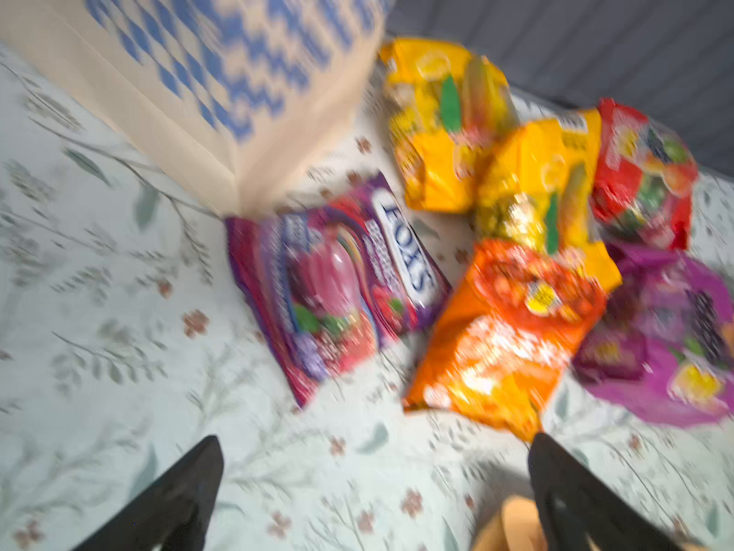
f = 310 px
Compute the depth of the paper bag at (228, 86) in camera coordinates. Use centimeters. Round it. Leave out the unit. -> 13
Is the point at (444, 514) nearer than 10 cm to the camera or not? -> no
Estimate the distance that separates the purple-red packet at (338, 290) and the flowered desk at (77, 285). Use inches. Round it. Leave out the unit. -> 7
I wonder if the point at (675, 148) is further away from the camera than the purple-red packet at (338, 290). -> yes
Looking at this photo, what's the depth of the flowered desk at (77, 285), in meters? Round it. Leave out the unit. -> 0.21
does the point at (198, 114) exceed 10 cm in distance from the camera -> yes
